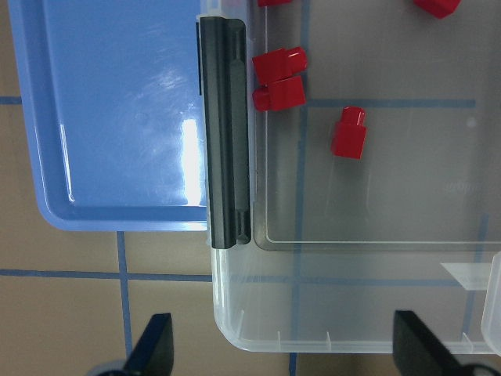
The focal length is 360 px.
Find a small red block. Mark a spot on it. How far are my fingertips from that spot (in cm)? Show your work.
Where the fingertips would meet: pixel (280, 319), depth ≈ 16.0 cm
Small red block: pixel (282, 94), depth ≈ 40.2 cm
Ahead = object depth − fingertip depth = 40.2 − 16.0 = 24.2 cm
Right of the fingertips ≈ 2.1 cm
Down from the fingertips ≈ -16.3 cm
Total distance = √(ahead² + right² + down²) = √(24.2² + 2.1² + (-16.3)²) = 29.3 cm
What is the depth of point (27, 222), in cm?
49.6
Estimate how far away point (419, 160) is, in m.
0.45
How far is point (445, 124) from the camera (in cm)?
43.9
